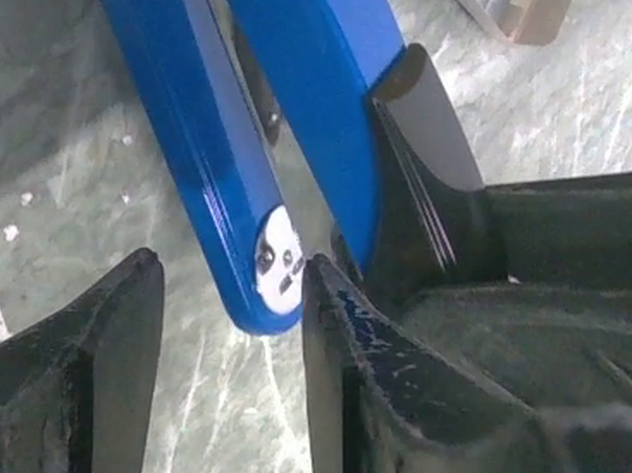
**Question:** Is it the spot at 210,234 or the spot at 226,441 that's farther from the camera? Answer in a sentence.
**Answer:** I'd go with the spot at 226,441.

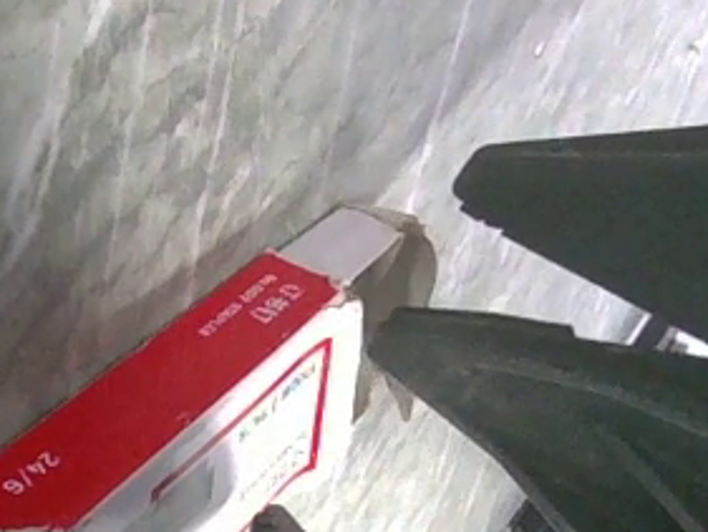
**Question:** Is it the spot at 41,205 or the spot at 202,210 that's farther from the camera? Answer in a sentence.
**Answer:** I'd go with the spot at 202,210.

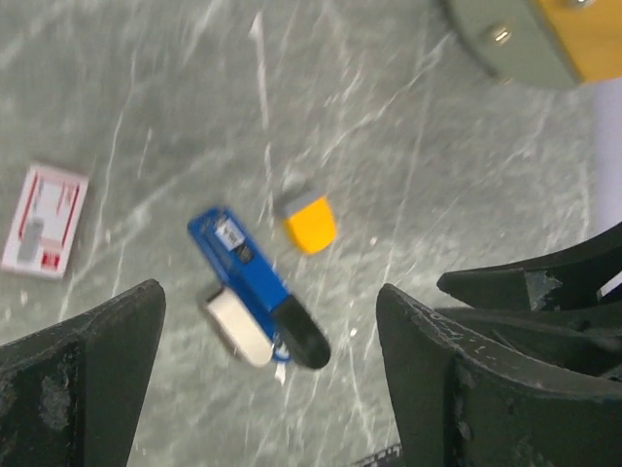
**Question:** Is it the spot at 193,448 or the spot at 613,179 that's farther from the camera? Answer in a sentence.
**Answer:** I'd go with the spot at 613,179.

